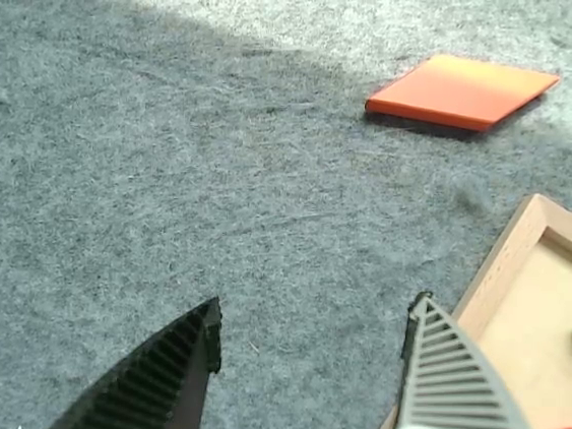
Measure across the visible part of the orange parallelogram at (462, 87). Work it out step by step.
True span ~ 2.7 cm
Edge pixels: (456, 126), (468, 59)
Apparent span = sqrt((468 - 456)**2 + (126 - 59)**2) = 68 px
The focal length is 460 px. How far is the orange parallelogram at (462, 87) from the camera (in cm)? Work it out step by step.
Depth = focal length * true span / apparent span = 460 * 2.7 / 68 = 18.3 cm
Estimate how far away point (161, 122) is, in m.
0.187
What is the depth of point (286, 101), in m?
0.188
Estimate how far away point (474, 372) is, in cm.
8.4
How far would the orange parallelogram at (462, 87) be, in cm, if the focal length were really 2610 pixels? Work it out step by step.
Depth = focal length * true span / apparent span = 2610 * 2.7 / 68 = 103.6 cm
